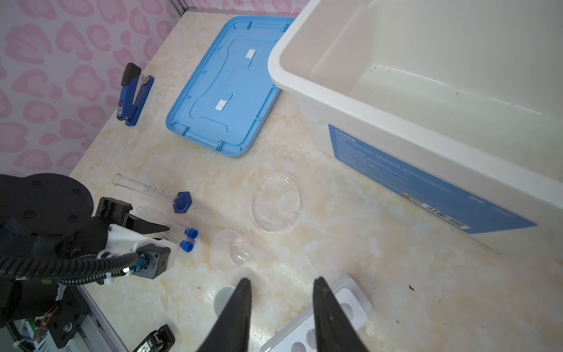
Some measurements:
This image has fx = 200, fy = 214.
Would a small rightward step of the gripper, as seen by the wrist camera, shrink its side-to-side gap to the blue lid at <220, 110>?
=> no
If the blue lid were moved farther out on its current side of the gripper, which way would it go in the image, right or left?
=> left
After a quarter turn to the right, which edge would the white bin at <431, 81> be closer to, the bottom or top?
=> bottom
